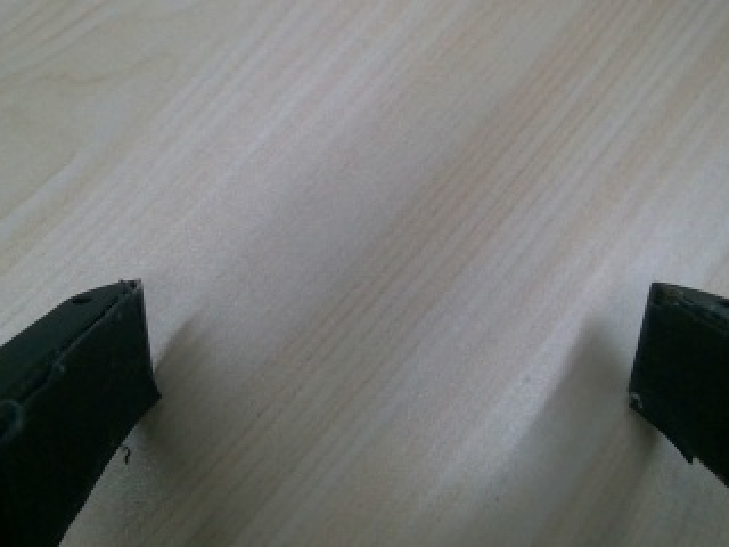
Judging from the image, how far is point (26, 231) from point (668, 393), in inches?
5.1 in
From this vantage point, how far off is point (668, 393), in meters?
0.080 m
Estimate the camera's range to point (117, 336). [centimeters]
7.5 cm
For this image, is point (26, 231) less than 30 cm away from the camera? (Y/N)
Y
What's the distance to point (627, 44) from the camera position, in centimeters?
12.3 cm
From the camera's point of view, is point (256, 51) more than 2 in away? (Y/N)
Y
